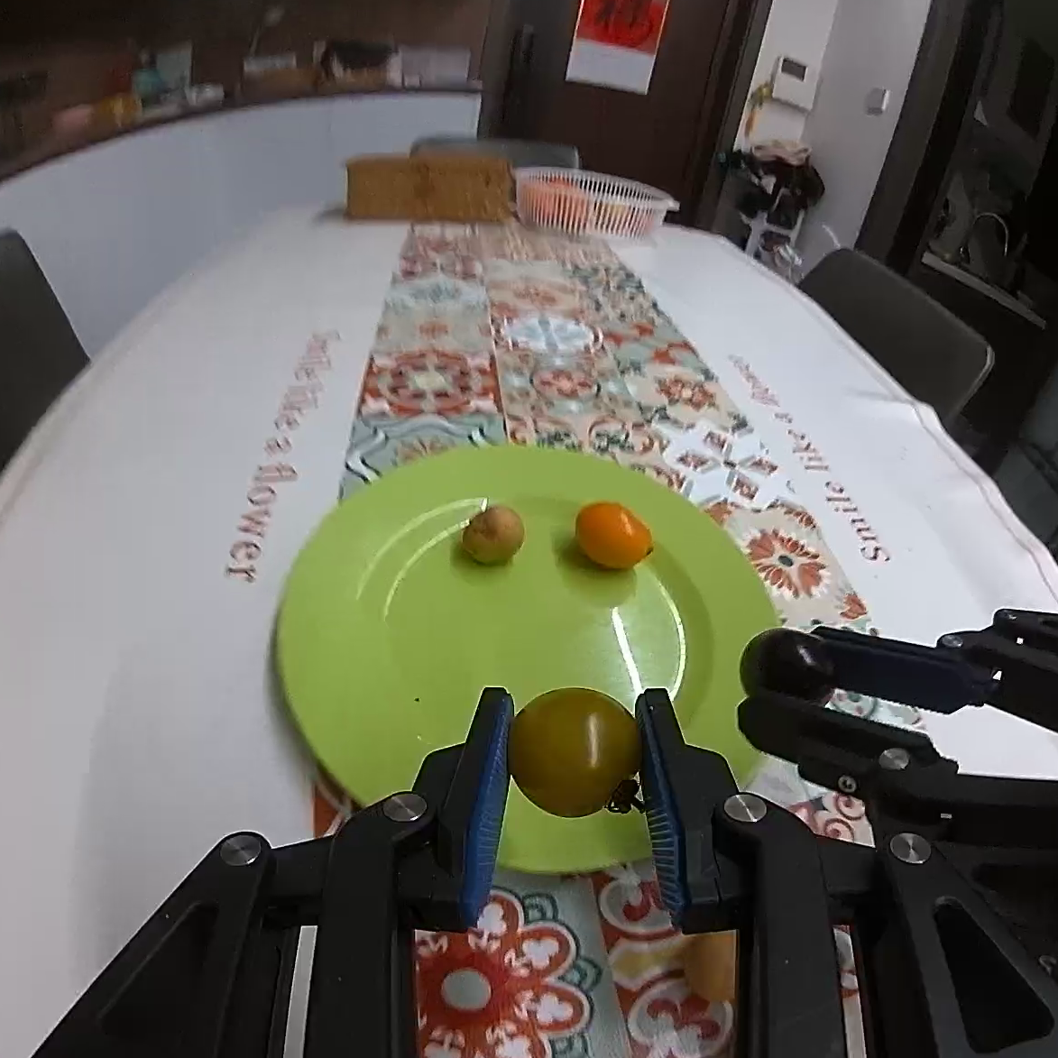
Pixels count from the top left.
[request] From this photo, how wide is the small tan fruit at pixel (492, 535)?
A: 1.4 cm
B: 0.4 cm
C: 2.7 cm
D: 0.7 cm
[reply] C
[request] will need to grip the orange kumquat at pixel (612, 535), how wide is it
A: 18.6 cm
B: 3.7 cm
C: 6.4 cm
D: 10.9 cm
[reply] B
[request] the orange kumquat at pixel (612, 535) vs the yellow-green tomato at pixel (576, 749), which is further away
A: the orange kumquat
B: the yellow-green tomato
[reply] A
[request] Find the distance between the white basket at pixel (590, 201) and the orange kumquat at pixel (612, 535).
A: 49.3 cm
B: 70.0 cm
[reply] B
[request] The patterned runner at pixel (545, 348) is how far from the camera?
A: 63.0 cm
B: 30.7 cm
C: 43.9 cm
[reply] C
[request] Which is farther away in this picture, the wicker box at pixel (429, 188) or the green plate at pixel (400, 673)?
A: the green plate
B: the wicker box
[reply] B
